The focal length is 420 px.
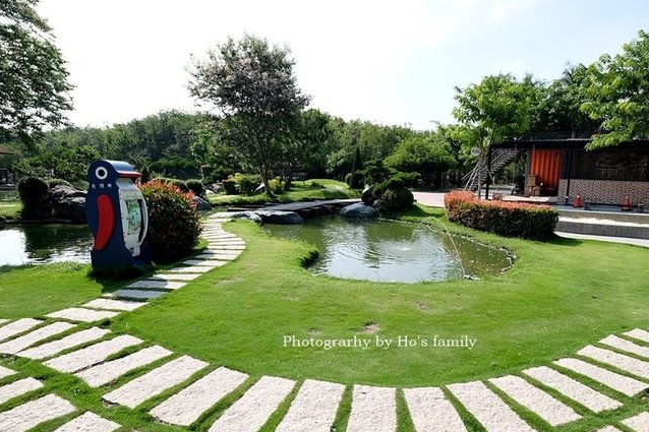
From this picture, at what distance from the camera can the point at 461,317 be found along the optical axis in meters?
4.35

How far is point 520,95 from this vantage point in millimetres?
15234

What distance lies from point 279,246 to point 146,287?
3.70 meters

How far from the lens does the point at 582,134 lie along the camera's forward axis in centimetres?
1727

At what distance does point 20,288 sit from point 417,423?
5.49 m

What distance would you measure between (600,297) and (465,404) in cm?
373

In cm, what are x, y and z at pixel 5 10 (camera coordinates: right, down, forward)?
(-959, -620, 1433)

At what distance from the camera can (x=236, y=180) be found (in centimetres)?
2348

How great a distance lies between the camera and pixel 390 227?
14.2 m

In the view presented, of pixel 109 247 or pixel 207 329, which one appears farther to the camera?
pixel 109 247

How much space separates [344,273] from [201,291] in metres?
2.74

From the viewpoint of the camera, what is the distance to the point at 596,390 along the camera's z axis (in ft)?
8.92

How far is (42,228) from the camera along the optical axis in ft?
42.4

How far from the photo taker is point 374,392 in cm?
283

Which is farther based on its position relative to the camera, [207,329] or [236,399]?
[207,329]

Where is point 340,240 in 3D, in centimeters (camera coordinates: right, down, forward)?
(47, 69, 1145)

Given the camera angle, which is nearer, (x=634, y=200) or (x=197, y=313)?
(x=197, y=313)

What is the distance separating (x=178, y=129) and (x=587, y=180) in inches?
1672

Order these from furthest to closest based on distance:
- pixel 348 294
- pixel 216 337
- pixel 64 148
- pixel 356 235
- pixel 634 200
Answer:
pixel 64 148 → pixel 634 200 → pixel 356 235 → pixel 348 294 → pixel 216 337

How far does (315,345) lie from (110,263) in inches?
159

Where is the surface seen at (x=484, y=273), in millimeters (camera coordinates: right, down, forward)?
(2938, 1065, 7261)

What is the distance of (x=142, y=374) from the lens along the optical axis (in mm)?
3235

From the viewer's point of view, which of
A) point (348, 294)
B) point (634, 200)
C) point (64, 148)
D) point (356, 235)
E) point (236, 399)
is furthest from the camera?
point (64, 148)
